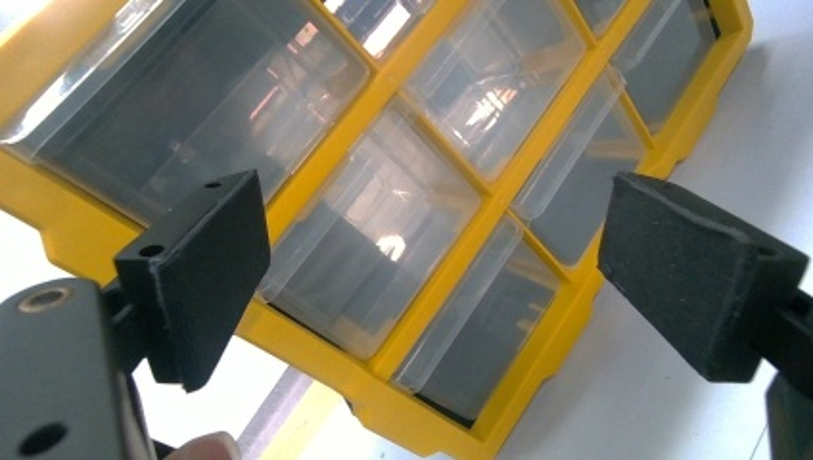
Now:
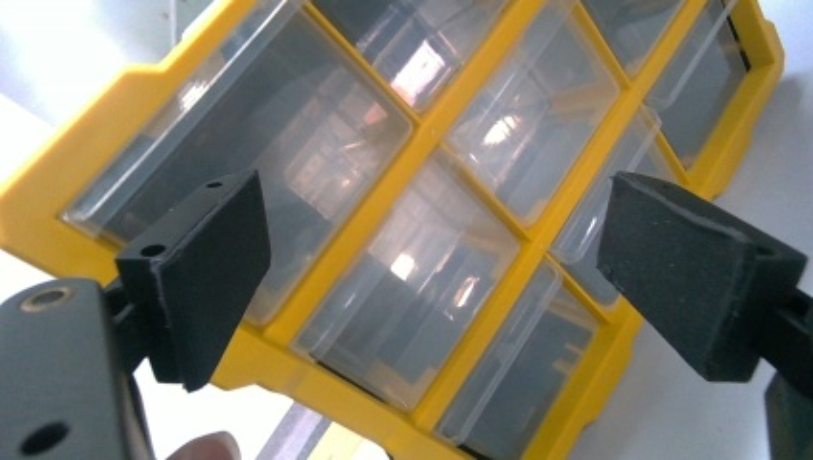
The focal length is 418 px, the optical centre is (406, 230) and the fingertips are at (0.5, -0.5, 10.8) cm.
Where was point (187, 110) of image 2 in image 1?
[126, 37]
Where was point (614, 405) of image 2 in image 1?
[572, 361]
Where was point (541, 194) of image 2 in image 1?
[504, 150]
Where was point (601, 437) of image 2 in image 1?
[558, 392]
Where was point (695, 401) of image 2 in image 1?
[648, 355]
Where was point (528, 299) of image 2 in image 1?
[488, 254]
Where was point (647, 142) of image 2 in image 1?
[611, 101]
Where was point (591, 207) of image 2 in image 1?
[553, 166]
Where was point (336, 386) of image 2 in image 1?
[291, 329]
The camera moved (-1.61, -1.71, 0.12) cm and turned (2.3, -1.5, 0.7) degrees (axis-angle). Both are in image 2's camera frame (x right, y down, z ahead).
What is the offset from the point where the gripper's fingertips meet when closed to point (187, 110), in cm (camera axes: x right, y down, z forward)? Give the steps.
In image 1: (126, 37)
Lens distortion: small
Corrected for the turn = (126, 37) rotated by (-2.3, 1.5, -0.7) degrees = (144, 63)
Disparity in y = 63 − 110 = -47 px
Pixels from centre = 63 − 230 = -167 px
Depth = (focal length × move down − pixels from centre × move ahead) ÷ disparity = (418 × (-1.71) − (-167) × 0.12) ÷ (-47) = (-714.78 − (-20.04)) ÷ (-47) = -694.74 ÷ (-47) = 14.8 cm
Right of the camera = (x − centre x) × depth ÷ focal length = (187 − 406) × 14.8 ÷ 418 = -7.8 cm
Down from the camera = (y − centre y) × depth ÷ focal length = (110 − 230) × 14.8 ÷ 418 = -4.2 cm
Offset = (right, down, depth) − fingertips = (-7.8, -4.2, 14.8) − (0.5, -0.5, 10.8) = (-8.3, -3.7, 4.0) cm
Between the fingers? no
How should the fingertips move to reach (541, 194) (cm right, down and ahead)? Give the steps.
In image 1: (504, 150)
Lens distortion: small
Corrected for the turn = (504, 150) rotated by (-2.3, 1.5, -0.7) degrees = (514, 166)
Disparity in y = 166 − 194 = -28 px
Pixels from centre = 166 − 230 = -64 px
Depth = (focal length × move down − pixels from centre × move ahead) ÷ disparity = (418 × (-1.71) − (-64) × 0.12) ÷ (-28) = (-714.78 − (-7.68)) ÷ (-28) = -707.1 ÷ (-28) = 25.3 cm
Right of the camera = (x − centre x) × depth ÷ focal length = (541 − 406) × 25.3 ÷ 418 = 8.2 cm
Down from the camera = (y − centre y) × depth ÷ focal length = (194 − 230) × 25.3 ÷ 418 = -2.2 cm
Offset = (right, down, depth) − fingertips = (8.2, -2.2, 25.3) − (0.5, -0.5, 10.8) = (7.7, -1.7, 14.5) cm
Between the fingers? no
